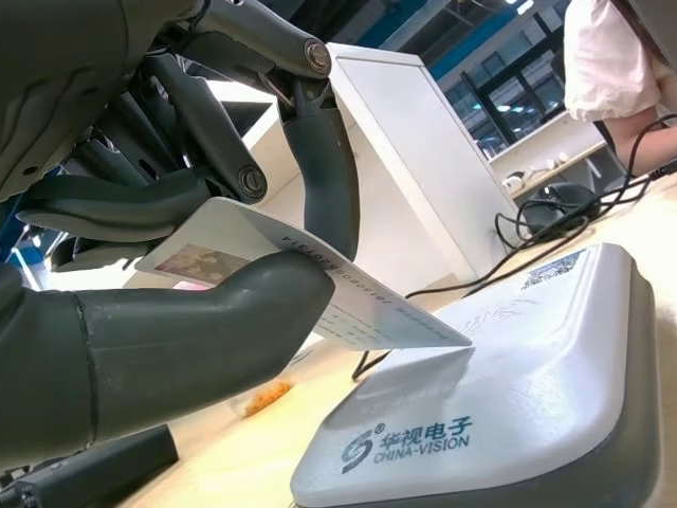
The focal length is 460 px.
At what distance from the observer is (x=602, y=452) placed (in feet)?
0.267

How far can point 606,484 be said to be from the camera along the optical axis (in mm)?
81

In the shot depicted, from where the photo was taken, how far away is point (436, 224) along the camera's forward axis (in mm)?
388

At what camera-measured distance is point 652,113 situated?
2.330ft

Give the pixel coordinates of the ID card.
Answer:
(372, 313)

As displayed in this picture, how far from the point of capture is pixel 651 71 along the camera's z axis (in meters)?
0.678

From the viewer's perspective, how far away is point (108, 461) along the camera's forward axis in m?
0.383
